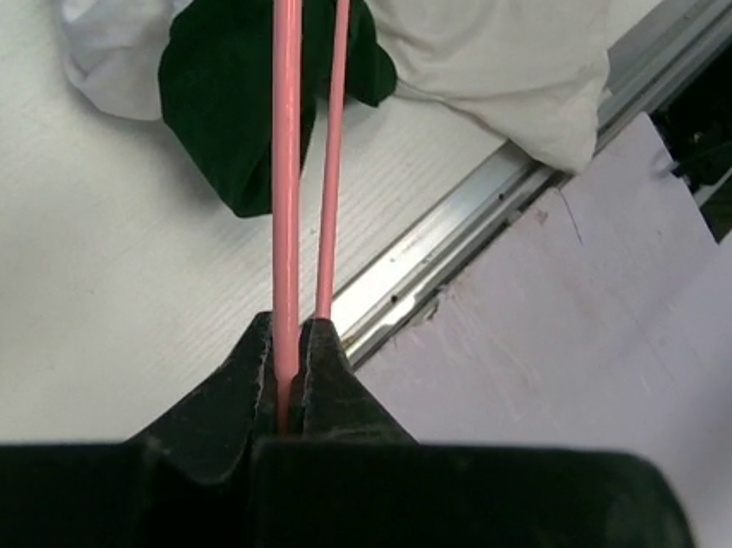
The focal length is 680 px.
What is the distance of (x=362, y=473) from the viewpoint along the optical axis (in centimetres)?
3.4

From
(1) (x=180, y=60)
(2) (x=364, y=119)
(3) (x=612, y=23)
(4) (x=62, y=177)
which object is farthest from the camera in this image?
(3) (x=612, y=23)

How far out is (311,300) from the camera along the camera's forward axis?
384 mm

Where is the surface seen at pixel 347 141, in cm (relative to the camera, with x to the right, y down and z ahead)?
(-1.1, -7.7, 38.9)

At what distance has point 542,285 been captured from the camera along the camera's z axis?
446 millimetres

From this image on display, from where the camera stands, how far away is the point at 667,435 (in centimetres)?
50.1

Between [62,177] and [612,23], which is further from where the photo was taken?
[612,23]

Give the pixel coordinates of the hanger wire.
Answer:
(287, 95)

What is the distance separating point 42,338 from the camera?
0.33 meters

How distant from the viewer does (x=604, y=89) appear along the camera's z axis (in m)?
0.46

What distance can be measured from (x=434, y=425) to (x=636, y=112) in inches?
10.00

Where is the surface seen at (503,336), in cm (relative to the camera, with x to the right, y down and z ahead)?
(8.7, 3.9, 43.6)

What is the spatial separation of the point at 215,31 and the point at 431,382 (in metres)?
0.24

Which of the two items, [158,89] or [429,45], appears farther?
[429,45]

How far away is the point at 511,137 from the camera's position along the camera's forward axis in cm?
42.8

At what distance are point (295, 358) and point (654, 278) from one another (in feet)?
1.41

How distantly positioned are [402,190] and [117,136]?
0.17 meters

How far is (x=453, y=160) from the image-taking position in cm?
41.7
